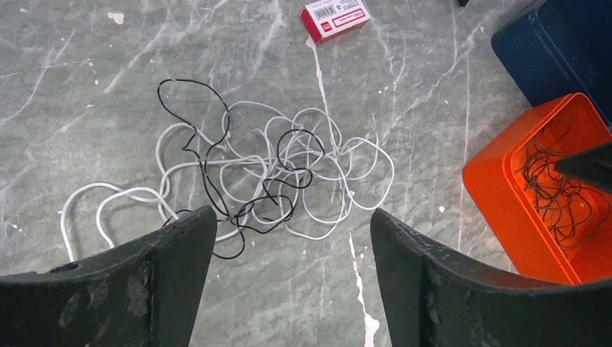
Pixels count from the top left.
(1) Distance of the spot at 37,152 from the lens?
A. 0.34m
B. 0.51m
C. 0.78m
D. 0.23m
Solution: D.
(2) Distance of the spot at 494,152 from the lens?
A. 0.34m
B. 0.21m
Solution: A.
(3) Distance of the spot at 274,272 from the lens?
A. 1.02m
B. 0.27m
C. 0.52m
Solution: B.
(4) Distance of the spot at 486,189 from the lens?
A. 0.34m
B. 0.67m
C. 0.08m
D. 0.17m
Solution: A.
